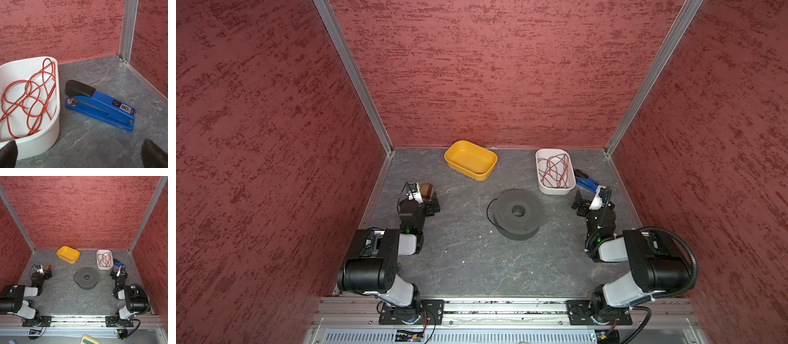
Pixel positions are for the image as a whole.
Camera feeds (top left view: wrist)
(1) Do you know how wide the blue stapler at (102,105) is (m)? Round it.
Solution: I'd estimate 0.05 meters.
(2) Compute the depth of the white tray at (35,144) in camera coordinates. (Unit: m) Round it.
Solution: It's 0.18 meters away.
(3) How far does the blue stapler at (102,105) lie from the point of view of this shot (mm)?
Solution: Approximately 239 millimeters.
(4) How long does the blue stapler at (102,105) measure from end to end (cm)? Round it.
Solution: 14 centimeters end to end.
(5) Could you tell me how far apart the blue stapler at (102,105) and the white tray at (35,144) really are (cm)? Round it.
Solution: ~13 centimeters
